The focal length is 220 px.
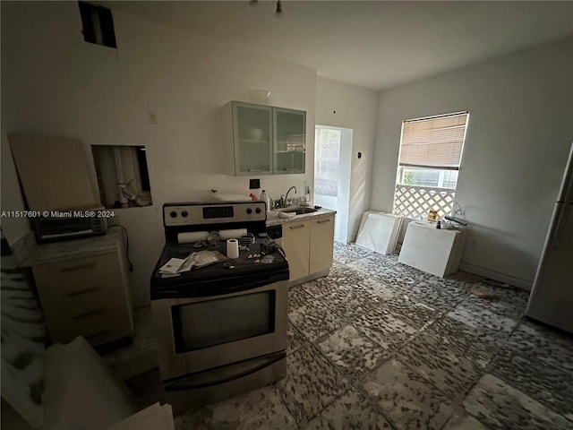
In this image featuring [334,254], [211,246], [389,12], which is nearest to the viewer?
[211,246]

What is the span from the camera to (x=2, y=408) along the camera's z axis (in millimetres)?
667

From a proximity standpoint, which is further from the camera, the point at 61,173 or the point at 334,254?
the point at 334,254

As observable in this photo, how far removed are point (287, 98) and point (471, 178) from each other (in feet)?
8.64

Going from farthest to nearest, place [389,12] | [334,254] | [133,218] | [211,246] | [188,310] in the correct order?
[334,254]
[133,218]
[389,12]
[211,246]
[188,310]

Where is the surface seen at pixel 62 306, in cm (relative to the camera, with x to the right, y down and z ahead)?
(-156, 64, 153)

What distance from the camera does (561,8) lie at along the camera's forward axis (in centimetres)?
173

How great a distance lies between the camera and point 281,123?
254cm

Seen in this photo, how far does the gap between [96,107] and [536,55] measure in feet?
14.3

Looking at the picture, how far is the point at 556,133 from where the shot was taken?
7.61ft

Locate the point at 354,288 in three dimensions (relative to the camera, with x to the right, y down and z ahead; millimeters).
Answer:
(807, 881, 2631)

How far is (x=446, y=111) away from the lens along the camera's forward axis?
305 cm

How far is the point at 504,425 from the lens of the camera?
4.21ft

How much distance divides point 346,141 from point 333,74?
3.44 feet

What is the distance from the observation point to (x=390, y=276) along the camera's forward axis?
2.94 m

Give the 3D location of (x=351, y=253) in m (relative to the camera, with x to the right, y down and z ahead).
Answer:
(1.08, 0.65, 3.68)

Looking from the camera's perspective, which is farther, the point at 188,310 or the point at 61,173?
the point at 61,173

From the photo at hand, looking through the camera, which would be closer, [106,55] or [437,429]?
[437,429]

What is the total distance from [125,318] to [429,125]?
4.34 meters

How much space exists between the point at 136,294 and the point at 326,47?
3.26m

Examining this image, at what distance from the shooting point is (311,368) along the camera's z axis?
1.62 metres

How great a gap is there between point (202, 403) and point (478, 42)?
3916 millimetres

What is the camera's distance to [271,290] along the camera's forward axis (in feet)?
4.22
